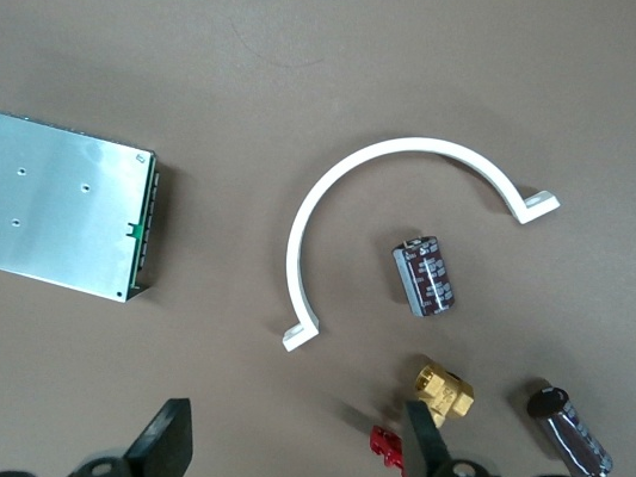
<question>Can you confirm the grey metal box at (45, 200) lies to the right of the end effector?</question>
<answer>no</answer>
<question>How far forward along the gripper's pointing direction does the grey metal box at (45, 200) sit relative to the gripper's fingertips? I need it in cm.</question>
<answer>13.0</answer>
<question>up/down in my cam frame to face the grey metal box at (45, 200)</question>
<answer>up</answer>
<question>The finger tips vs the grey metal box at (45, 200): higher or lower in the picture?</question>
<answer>lower</answer>
